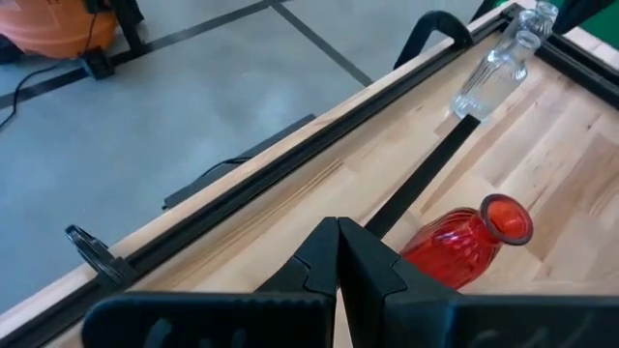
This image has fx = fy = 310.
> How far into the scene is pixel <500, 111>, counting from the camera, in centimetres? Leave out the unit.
49.0
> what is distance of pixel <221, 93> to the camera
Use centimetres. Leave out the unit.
152.7
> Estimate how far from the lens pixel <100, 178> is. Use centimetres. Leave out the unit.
122.6
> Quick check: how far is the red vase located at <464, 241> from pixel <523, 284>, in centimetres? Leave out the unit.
19.2
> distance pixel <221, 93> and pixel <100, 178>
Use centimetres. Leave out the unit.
64.8
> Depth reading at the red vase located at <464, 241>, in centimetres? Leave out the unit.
22.9
